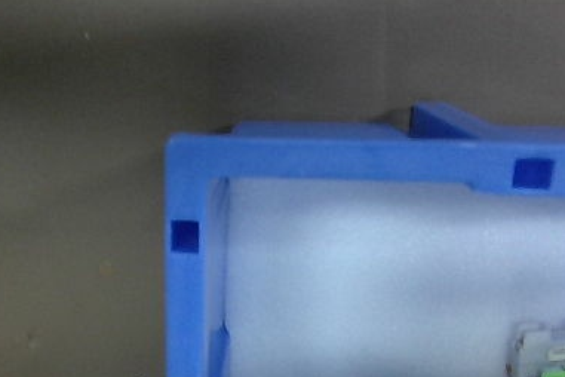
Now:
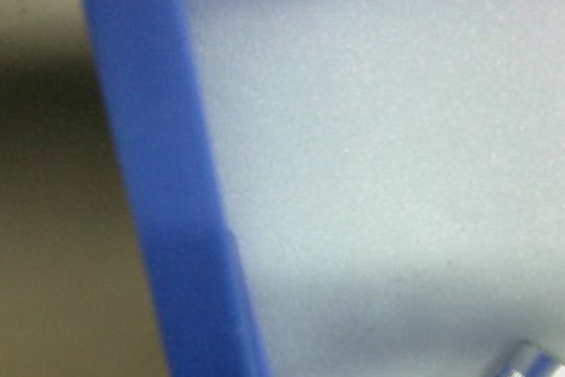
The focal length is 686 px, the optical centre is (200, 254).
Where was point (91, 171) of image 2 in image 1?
[190, 105]
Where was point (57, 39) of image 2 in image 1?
out of view
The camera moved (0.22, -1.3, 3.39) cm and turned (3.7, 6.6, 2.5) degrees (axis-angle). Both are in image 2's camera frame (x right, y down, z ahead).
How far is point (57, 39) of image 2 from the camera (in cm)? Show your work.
Same point in image 1: out of view, so can't triangulate
Depth by eye ≈ 29.0 cm
